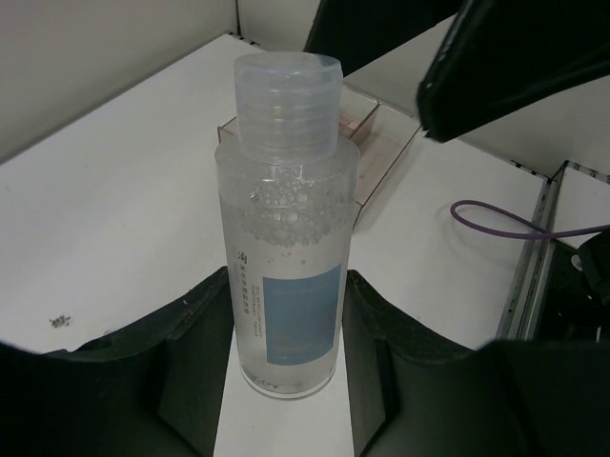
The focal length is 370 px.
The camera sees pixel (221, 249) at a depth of 49.1 centimeters.
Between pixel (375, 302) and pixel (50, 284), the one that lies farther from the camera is pixel (50, 284).
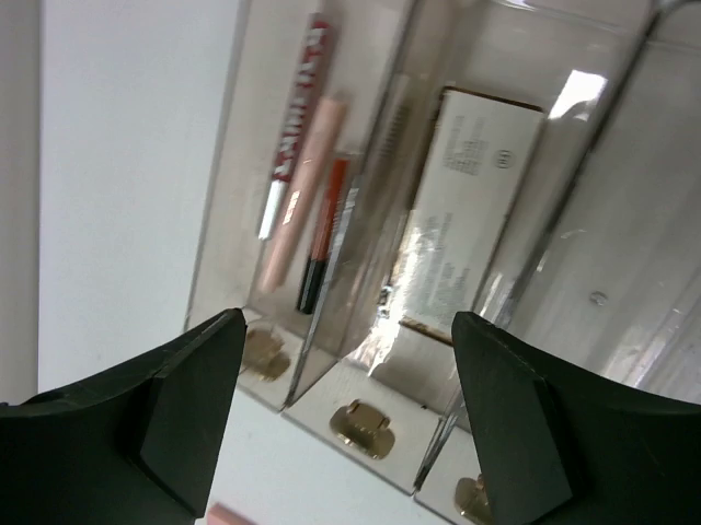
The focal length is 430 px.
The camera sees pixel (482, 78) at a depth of 20.7 centimeters.
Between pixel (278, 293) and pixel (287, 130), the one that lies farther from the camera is pixel (278, 293).
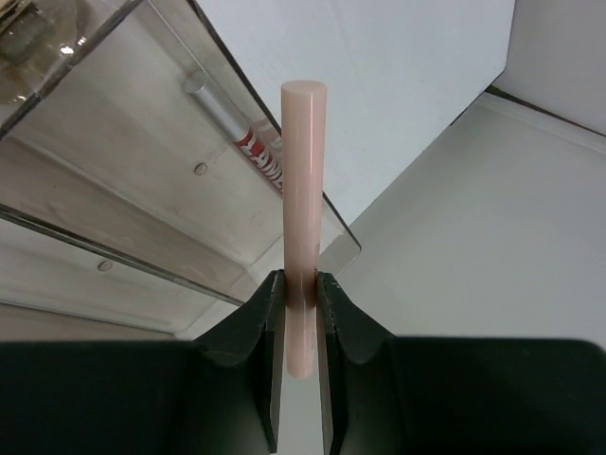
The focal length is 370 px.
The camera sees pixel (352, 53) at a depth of 23.2 centimeters.
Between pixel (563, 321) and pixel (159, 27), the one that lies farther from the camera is pixel (563, 321).
